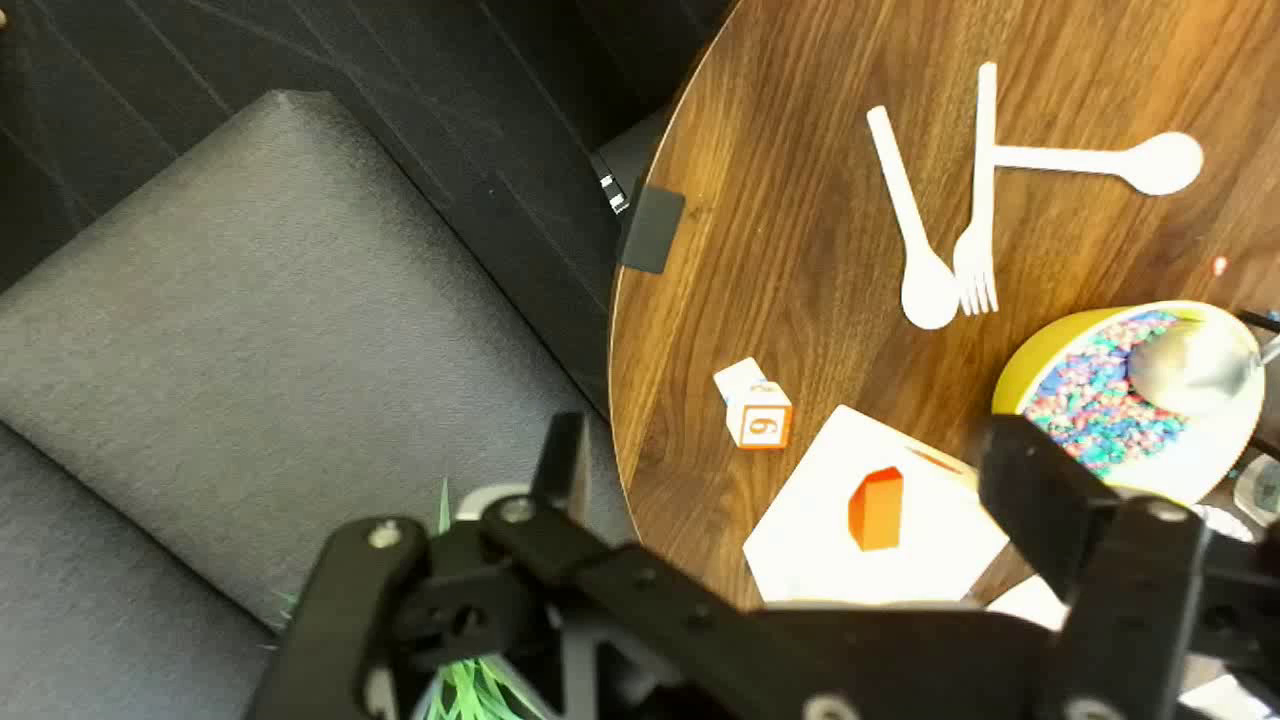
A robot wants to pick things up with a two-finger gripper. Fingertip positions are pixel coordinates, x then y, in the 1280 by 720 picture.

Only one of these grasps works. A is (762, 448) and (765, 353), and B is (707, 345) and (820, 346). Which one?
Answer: A

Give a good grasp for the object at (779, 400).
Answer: [[698, 414], [800, 396]]

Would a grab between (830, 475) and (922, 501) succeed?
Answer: Yes

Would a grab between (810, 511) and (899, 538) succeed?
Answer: No

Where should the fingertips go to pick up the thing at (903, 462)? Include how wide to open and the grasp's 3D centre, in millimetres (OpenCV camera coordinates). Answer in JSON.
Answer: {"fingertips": [[837, 476], [918, 484]], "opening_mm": 61, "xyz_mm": [163, 82, 515]}

